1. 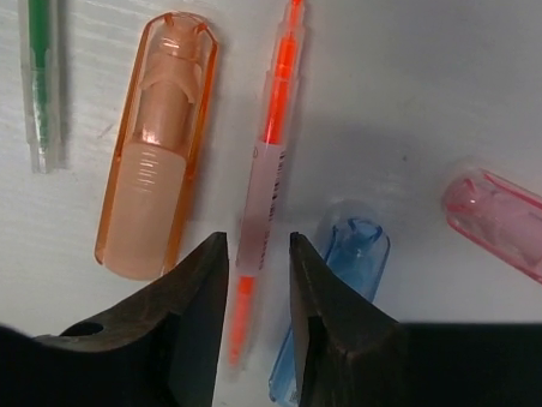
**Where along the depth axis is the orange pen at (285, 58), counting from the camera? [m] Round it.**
Approximately 0.13 m

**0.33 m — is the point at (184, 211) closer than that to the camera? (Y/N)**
Y

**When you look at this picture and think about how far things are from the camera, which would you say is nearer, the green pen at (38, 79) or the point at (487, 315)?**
The green pen at (38, 79)

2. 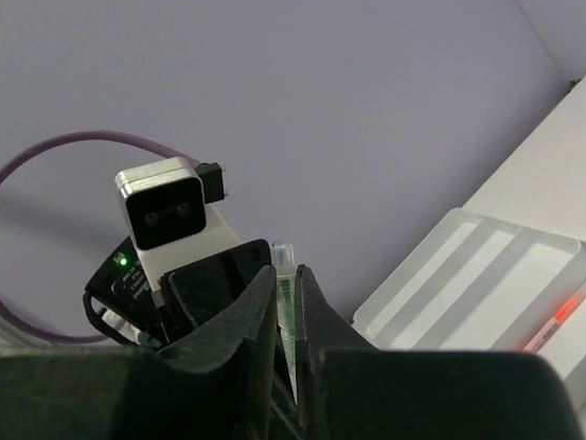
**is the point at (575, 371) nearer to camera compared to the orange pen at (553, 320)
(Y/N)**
Y

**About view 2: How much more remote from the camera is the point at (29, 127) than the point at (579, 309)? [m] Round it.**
Approximately 0.16 m

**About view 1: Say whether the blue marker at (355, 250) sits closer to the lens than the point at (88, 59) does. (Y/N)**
N

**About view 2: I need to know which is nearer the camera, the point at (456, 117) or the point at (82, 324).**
The point at (82, 324)

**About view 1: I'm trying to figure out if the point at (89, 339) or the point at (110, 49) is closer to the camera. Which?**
The point at (89, 339)

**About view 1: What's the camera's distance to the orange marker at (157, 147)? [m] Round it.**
Approximately 0.13 m

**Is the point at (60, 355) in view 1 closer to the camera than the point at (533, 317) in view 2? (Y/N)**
Y

